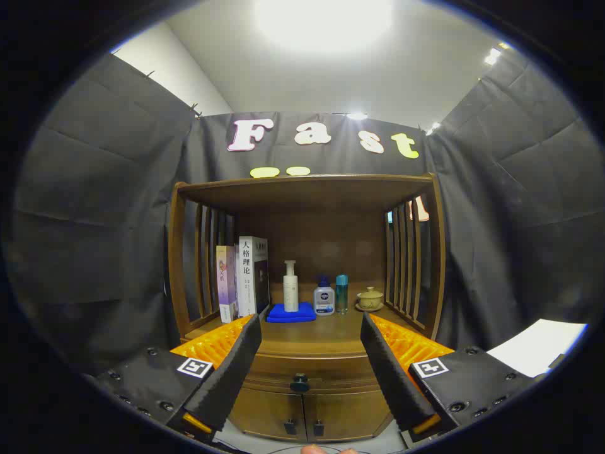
Need the closer of the bench near (317, 337) and the white pump bottle near (290, 287) to the camera.

The bench

Compare the depth of the point at (255, 381) and the lidded cup near (370, 297). Which is farther?

The lidded cup near (370, 297)

Of the two, the folded blue cloth near (283, 316) and the point at (456, 230), which one is farther back?

The point at (456, 230)

how far away is the small white bottle near (324, 297) from the camera in this shot
Answer in cm. No need to be exact.

48 cm

Checking: how far is the point at (401, 132) from my camera right now? Answer in cm. No need to be exact.

112 cm

Tell me how far into the scene the point at (365, 235) sits, measured from the camera. Answer in cm. No need to be exact.

61 cm

Checking: how far is the point at (299, 224) from my camera right now? Answer in cm. No need to be exact.

64 cm

